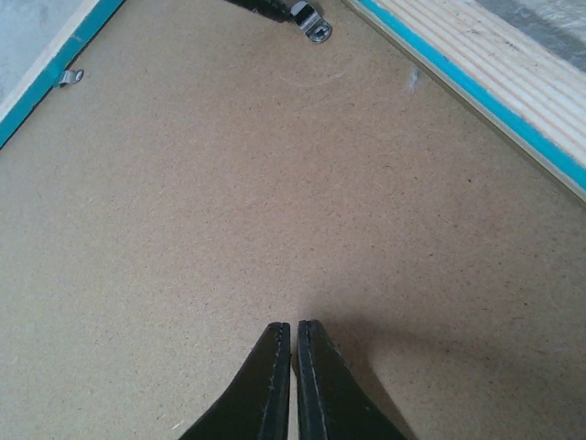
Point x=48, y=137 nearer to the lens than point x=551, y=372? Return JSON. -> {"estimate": false}
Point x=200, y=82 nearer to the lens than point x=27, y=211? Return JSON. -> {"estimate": true}
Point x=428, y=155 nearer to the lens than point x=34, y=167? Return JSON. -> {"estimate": true}
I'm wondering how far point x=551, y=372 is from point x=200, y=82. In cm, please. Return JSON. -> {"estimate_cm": 14.3}
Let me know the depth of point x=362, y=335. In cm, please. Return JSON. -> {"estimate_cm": 9.3}
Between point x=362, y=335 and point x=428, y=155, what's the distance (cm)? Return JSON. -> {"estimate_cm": 5.0}
